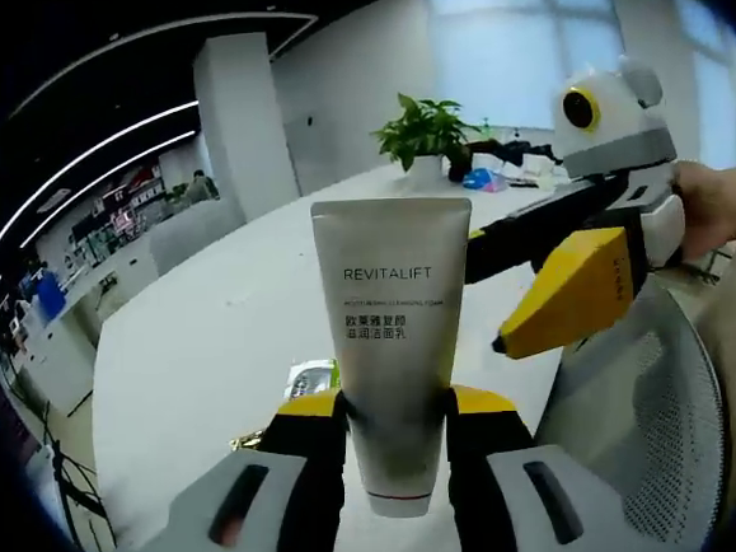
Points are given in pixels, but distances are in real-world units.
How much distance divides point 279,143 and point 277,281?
2635 mm

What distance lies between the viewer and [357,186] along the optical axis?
4.014 feet

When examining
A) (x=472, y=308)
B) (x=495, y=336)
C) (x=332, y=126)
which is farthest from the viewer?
(x=332, y=126)

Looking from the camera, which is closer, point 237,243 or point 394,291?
point 394,291

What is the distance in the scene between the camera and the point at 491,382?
0.274 meters

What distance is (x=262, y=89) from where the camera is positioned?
215.6 centimetres

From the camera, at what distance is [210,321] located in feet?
1.656

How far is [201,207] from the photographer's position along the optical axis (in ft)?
3.523

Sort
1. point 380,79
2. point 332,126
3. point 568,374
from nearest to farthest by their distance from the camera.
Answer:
point 568,374
point 380,79
point 332,126

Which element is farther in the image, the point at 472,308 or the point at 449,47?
the point at 449,47

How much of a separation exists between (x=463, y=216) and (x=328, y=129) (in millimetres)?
3169

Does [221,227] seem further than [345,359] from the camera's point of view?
Yes

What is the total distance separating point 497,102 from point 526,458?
234.0 cm

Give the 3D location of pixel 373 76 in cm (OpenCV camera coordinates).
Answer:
(1.4, -193.9, 210.0)

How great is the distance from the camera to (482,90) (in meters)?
1.644

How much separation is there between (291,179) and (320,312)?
289.9cm

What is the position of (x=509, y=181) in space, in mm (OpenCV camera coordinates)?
(526, -359, 867)

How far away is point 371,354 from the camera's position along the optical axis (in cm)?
9.1

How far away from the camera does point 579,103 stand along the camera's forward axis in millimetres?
91

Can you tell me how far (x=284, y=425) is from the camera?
3.08 inches

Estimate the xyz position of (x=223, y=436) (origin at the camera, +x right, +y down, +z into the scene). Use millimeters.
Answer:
(-195, 210, 269)

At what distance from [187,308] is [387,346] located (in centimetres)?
67.6

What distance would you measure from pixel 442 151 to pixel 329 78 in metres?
2.375
